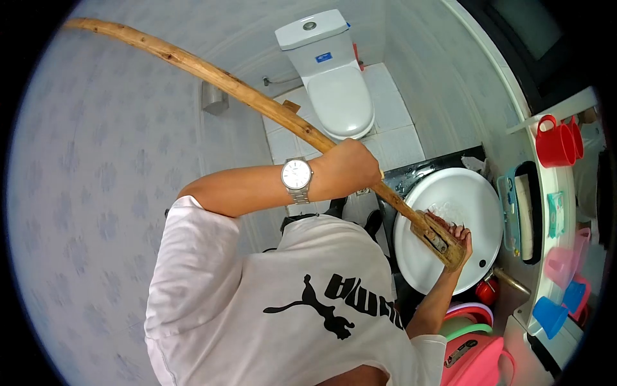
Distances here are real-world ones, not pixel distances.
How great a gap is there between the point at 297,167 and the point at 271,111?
3.26 inches

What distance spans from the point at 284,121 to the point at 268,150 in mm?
1331

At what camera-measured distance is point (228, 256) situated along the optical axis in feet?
0.823

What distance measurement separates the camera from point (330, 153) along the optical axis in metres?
0.266

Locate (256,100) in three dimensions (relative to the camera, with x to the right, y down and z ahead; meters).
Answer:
(-0.071, -0.130, 0.228)

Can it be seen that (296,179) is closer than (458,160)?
Yes

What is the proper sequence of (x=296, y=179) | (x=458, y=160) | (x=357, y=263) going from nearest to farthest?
(x=296, y=179)
(x=357, y=263)
(x=458, y=160)

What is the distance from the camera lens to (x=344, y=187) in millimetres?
276

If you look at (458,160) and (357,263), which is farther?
(458,160)

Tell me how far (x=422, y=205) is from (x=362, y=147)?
50.8cm

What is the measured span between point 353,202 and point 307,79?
914mm

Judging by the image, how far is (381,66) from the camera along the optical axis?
1.266 meters

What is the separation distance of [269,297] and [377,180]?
0.228 metres

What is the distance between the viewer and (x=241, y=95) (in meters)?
0.219

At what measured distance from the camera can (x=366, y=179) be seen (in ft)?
0.932

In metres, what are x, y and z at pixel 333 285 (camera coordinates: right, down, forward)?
(0.034, 0.126, 0.272)

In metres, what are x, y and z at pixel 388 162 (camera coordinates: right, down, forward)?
(0.573, -0.274, 1.349)

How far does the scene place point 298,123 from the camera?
0.848ft

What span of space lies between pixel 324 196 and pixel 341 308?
0.515ft

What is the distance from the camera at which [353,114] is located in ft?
3.398

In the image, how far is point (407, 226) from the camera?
613 mm

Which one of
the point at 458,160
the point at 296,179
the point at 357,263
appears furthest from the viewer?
the point at 458,160
